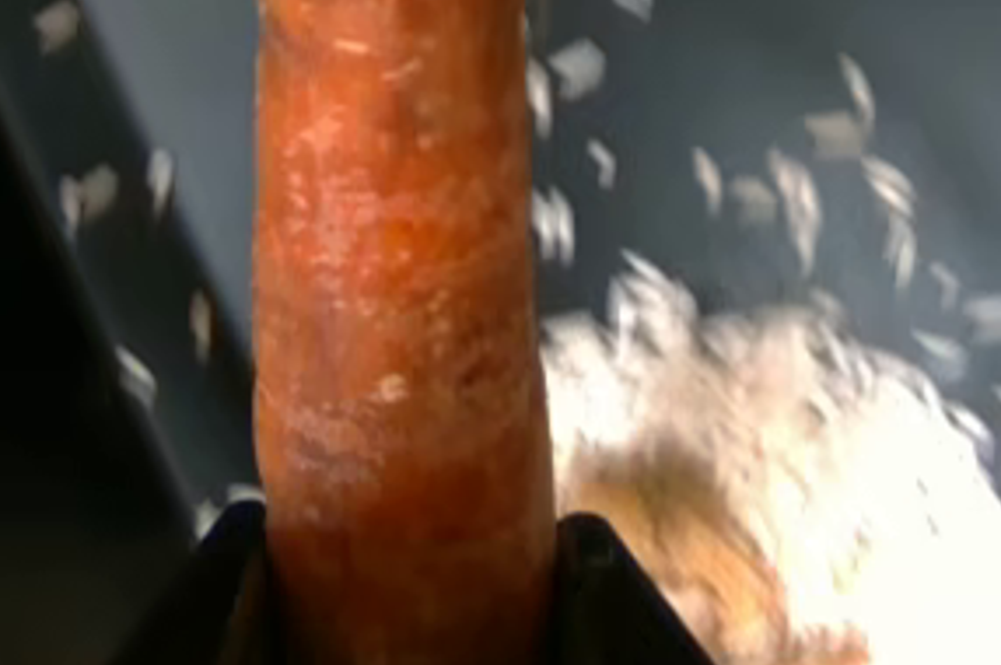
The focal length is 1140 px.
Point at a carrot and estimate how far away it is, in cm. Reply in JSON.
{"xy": [400, 386], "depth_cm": 7.7}
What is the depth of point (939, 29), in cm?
14.3
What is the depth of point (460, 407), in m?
0.077
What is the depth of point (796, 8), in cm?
14.5
